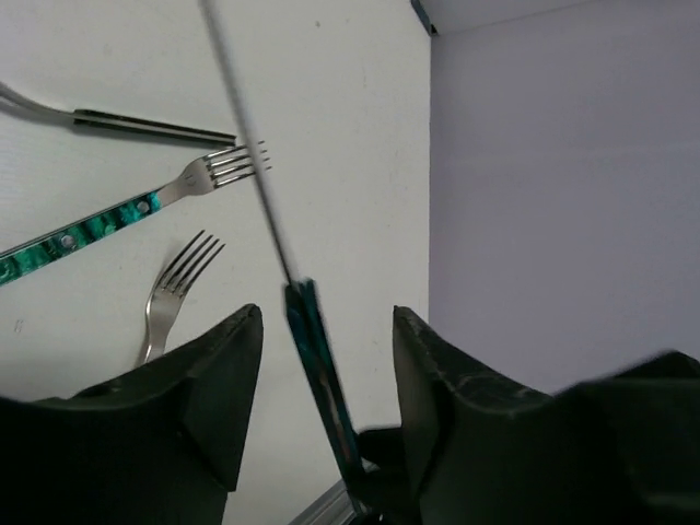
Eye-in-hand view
**Question:** Give me the range from the camera to the spot at pixel (351,149).
**Answer:** 49.4 centimetres from the camera.

**Question:** Estimate the distance from the camera to the spot at pixel (482,382).
**Answer:** Close to 8.1 centimetres.

**Question:** I want to know how far the spot at pixel (225,95) is from the camera.
**Answer:** The depth is 31.4 centimetres.

**Question:** From the camera's point of view, how much farther is the spot at pixel (426,74) than the spot at pixel (377,26)?
**Answer:** Close to 18.3 centimetres.

**Question:** Tell me the distance from the viewpoint to the spot at pixel (369,485).
**Answer:** Close to 14.3 centimetres.

**Question:** Can you tell how far the spot at pixel (277,89) is from the camera?
**Answer:** I'd estimate 36.9 centimetres.

**Question:** How far is it from the spot at pixel (351,149) over to the spot at pixel (482,382)?
**Answer:** They're about 44.3 centimetres apart.

**Question:** Please compute the straight-line distance between the spot at pixel (277,89) and the spot at pixel (377,26).
**Answer:** The distance is about 27.0 centimetres.

